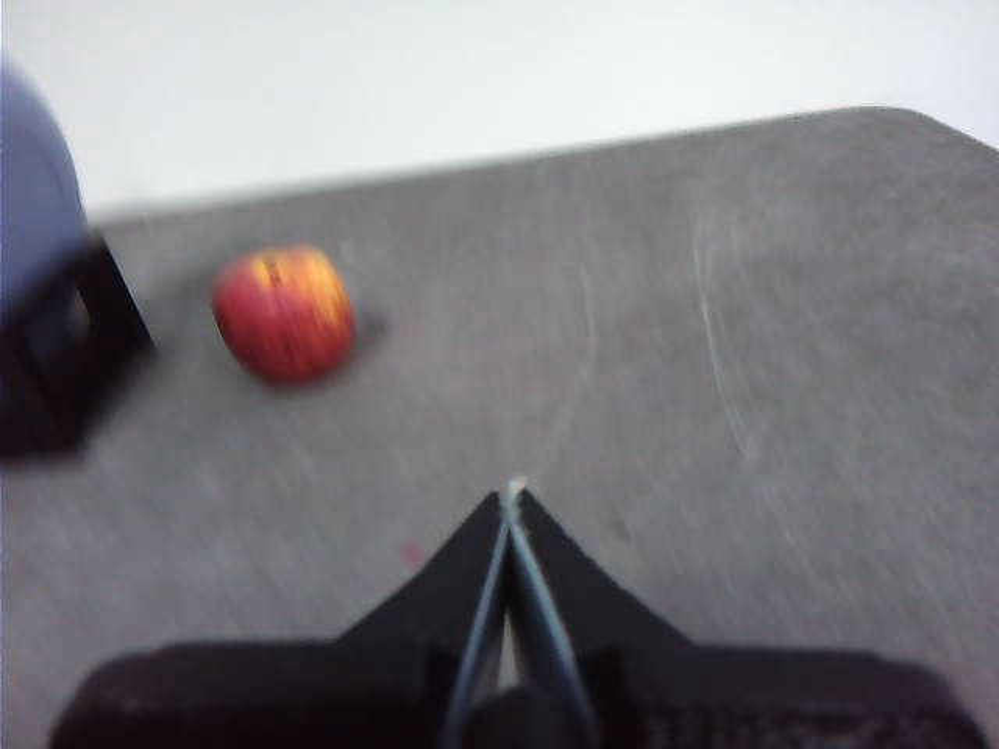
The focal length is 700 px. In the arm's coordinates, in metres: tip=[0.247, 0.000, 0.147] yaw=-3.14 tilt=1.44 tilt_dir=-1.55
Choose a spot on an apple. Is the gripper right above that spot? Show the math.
Apple: pixel (284, 309)
Spot straight below the gripper: below the image
Offset right in the image ≈ -0.133 m
Offset up in the image ≈ 0.251 m
Image right, in the arm's axes = (cos(yaw), sin(yaw)) = (cos(-3.14), sin(-3.14)) = (-1.000, -0.002)
Image up, in the arm's axes = (-sin(yaw), cos(yaw)) = (0.002, -1.000)
Move = offset right × image right + offset up × image up = -0.133 × (-1.000, -0.002) + 0.251 × (0.002, -1.000) = (0.134, -0.251) m
Goal = tip + move = (0.247, 0.000) + (0.134, -0.251) = (0.381, -0.251) m
Length of the move = √(0.134² + (-0.251)²) = 0.285 m
Lined up (within 0.02 m)? 0.285 ≥ 0.02, so no
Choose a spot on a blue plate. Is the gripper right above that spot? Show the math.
Blue plate: pixel (35, 188)
Spot straight below the gripper: below the image
Offset right in the image ≈ -0.265 m
Offset up in the image ≈ 0.287 m
Image right, in the arm's axes = (cos(yaw), sin(yaw)) = (cos(-3.14), sin(-3.14)) = (-1.000, -0.002)
Image up, in the arm's axes = (-sin(yaw), cos(yaw)) = (0.002, -1.000)
Move = offset right × image right + offset up × image up = -0.265 × (-1.000, -0.002) + 0.287 × (0.002, -1.000) = (0.266, -0.286) m
Goal = tip + move = (0.247, 0.000) + (0.266, -0.286) = (0.513, -0.286) m
Length of the move = √(0.266² + (-0.286)²) = 0.391 m
Lined up (within 0.02 m)? 0.391 ≥ 0.02, so no
